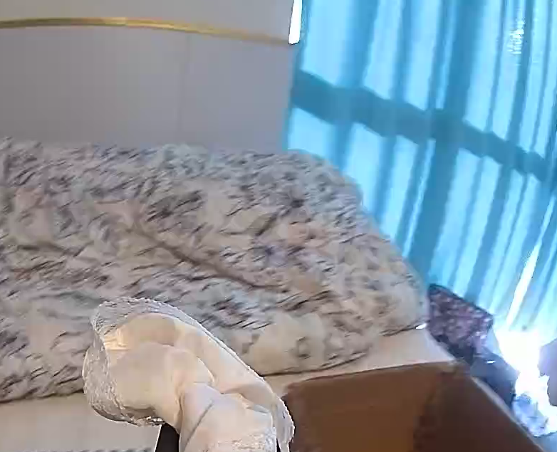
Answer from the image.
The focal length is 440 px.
pixel (191, 280) camera depth (feet):
2
depth reading for pixel (308, 89) (feet):
5
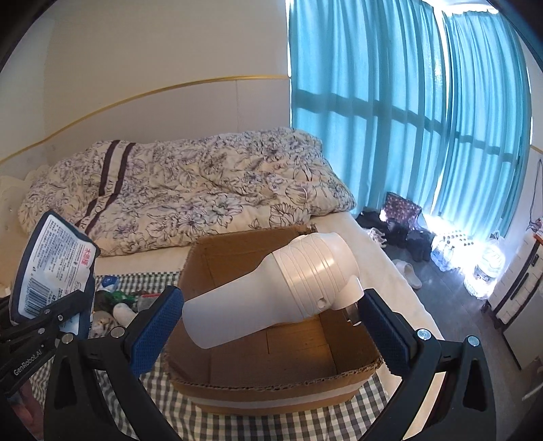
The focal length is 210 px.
pixel (342, 164) camera depth (feet):
5
depth reading for pixel (355, 141) (feet):
4
